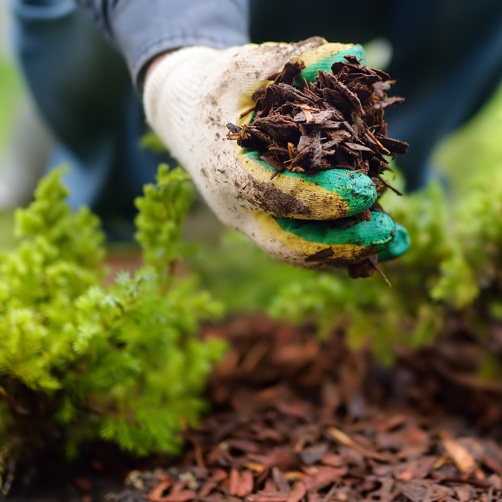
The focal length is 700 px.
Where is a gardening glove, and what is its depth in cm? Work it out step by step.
Location: (247, 177)
Edges: (169, 55), (360, 261)
Size in pixels = sqrt((360 - 169)**2 + (261 - 55)**2) = 281 px
Real size ~ 14.6 cm
Depth = focal length * real size / size in pixels = 700 * 14.6 / 281 = 36.4 cm
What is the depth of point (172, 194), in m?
0.430
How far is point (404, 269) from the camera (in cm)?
52.1
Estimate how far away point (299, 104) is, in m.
0.339
